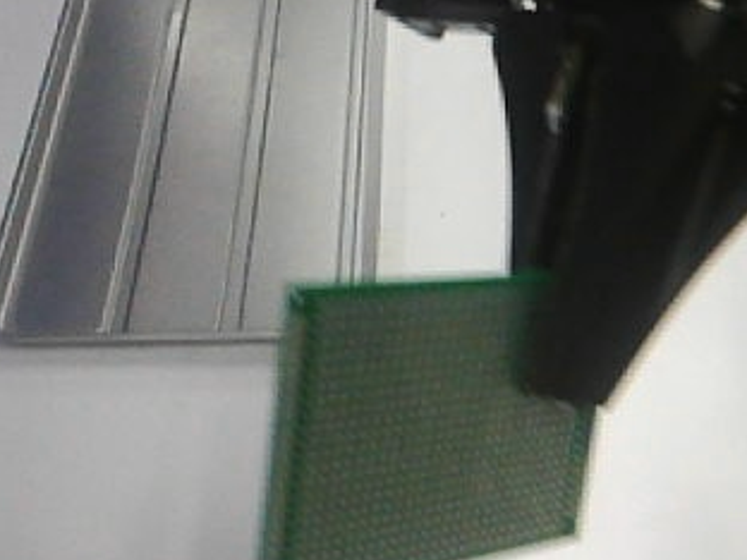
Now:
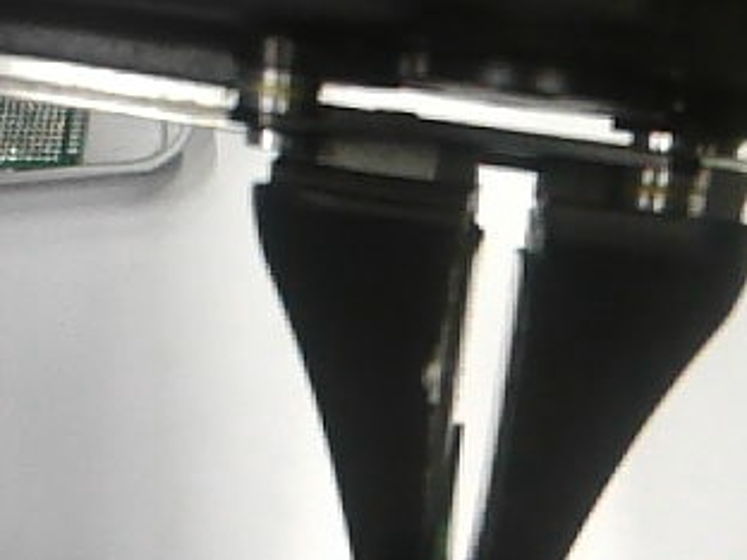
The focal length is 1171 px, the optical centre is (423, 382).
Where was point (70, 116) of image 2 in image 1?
[262, 292]
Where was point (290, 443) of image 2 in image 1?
hidden
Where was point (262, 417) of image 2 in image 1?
hidden
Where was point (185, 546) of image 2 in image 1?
out of view
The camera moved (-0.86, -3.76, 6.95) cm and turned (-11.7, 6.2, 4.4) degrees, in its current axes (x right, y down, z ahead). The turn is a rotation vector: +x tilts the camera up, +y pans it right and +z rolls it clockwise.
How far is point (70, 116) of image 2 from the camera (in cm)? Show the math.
Match in image 1: (262, 292)
Lens distortion: small
Without the rotation = (262, 292) rotated by (11.7, -6.2, -4.4) degrees = (105, 58)
Disparity in y = 58 - 116 = -58 px
Pixels from centre = 58 - 382 = -324 px
Depth = (focal length × move down - pixels from centre × move ahead) / disparity = (1171 × (-3.76) - (-324) × 6.95) / (-58) = (-4402.96 - (-2251.8)) / (-58) = -2151.16 / (-58) = 37.1 cm
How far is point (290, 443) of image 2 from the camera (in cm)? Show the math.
Match in image 1: hidden, so can't triangulate
Estimated depth ≈ 32.9 cm
